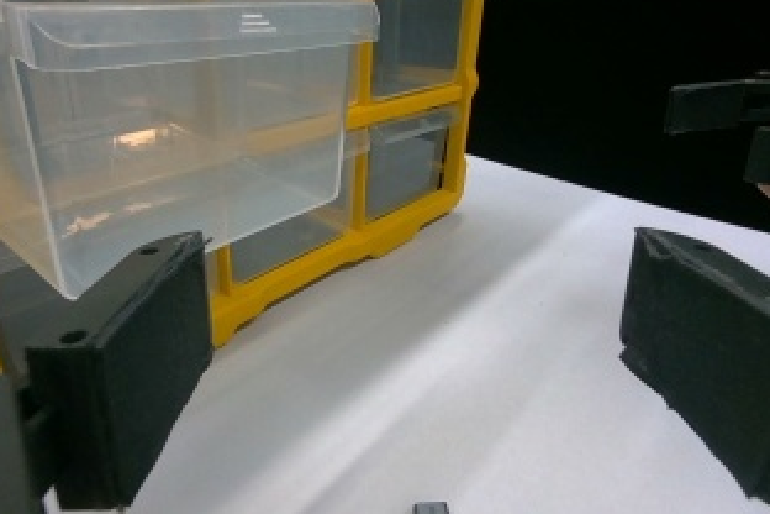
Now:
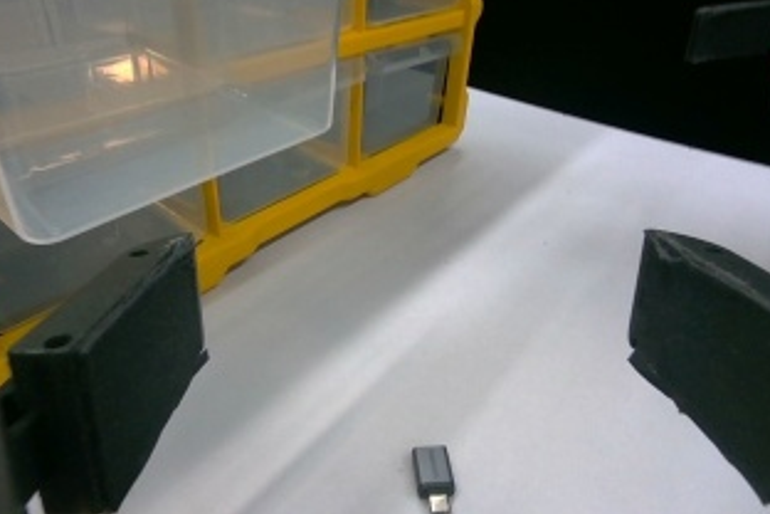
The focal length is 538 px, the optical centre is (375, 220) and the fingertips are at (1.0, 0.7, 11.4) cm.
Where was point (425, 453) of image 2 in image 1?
[426, 509]
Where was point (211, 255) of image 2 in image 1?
[222, 314]
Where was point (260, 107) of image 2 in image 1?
[273, 176]
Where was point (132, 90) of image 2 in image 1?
[156, 160]
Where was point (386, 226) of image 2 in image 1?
[389, 287]
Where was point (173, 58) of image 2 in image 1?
[195, 131]
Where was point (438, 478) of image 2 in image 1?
out of view
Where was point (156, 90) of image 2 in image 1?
[179, 160]
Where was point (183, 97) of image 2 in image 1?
[203, 167]
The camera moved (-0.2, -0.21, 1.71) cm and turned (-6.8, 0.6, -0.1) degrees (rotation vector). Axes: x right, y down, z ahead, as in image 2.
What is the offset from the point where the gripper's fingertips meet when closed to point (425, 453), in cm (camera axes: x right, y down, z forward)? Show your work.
Match in image 1: (426, 509)
Lens distortion: small
Without the rotation = (426, 509) rotated by (6.8, -0.6, 0.1) degrees = (417, 431)
Disparity in y = 431 - 453 = -22 px
Pixels from centre = 431 - 220 = 211 px
Depth = (focal length · move down - pixels from centre · move ahead) / disparity = (538 · (-0.21) - 211 · 1.71) / (-22) = (-112.98 - 360.81) / (-22) = -473.79 / (-22) = 21.5 cm
Right of the camera = (x - centre x) · depth / focal length = (425 - 375) · 21.5 / 538 = 2.0 cm
Down from the camera = (y - centre y) · depth / focal length = (453 - 220) · 21.5 / 538 = 9.3 cm
From the fingertips = (right, down, depth) - fingertips = (2.0, 9.3, 21.5) - (1.0, 0.7, 11.4) = (1.0, 8.6, 10.1) cm
Would the fingertips close on that exact spot? no
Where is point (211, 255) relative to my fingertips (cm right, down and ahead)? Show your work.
Match in image 1: (222, 314)
Lens distortion: small
Without the rotation = (222, 314) rotated by (6.8, -0.6, 0.1) degrees = (218, 249)
Disparity in x = 218 - 211 = 7 px, too small to triangulate
Depth ≈ 29.2 cm
Right of the camera = (x - centre x) · depth / focal length = (211 - 375) · 29.2 / 538 = -8.9 cm
Down from the camera = (y - centre y) · depth / focal length = (255 - 220) · 29.2 / 538 = 1.9 cm
From the fingertips = (right, down, depth) - fingertips = (-8.9, 1.9, 29.2) - (1.0, 0.7, 11.4) = (-9.9, 1.2, 17.8) cm
Would the fingertips close on that exact spot? no
